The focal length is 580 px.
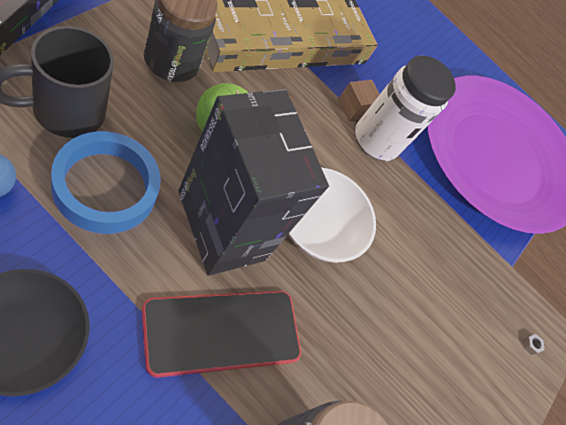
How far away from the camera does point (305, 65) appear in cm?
72.0

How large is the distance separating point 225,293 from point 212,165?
0.134 metres

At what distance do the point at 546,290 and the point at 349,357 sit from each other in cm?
152.1

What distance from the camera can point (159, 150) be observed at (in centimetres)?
59.6

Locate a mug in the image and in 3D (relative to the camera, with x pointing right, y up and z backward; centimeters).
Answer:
[68,65], at (-21.2, 14.5, -57.0)

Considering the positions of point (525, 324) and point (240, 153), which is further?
point (525, 324)

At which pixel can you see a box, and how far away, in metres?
(249, 179), 0.427 metres

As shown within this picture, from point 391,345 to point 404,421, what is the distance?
0.239ft

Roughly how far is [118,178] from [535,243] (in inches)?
67.62

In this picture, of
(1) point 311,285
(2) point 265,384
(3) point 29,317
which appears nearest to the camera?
(3) point 29,317

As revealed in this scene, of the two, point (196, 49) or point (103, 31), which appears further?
point (103, 31)

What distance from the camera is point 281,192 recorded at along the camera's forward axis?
1.411ft

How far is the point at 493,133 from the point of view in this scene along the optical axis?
78.8cm

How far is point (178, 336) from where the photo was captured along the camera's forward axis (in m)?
0.508

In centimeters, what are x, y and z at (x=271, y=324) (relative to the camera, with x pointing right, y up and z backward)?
(-1.0, -10.6, -54.4)

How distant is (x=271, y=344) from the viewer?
0.535 meters

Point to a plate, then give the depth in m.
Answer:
(502, 154), 0.775 m

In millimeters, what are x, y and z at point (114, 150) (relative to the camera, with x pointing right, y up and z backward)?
(-166, 61, -568)

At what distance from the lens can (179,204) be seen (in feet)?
1.890

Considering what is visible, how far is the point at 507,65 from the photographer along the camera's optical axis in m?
2.339
